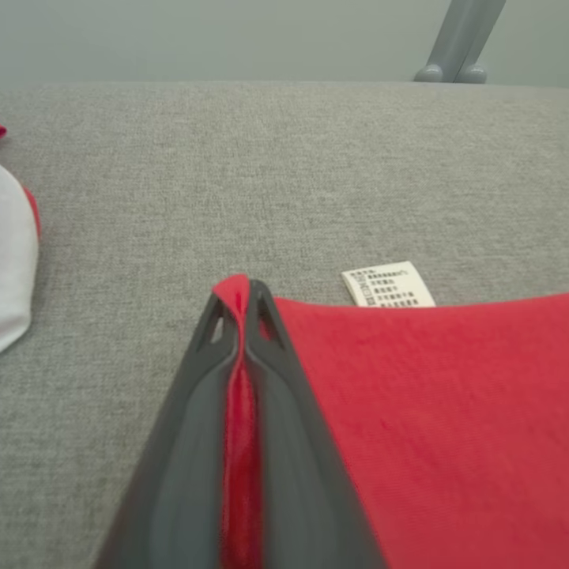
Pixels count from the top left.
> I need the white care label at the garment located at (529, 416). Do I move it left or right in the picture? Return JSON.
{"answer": "right"}
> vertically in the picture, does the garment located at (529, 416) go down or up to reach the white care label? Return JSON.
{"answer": "up"}
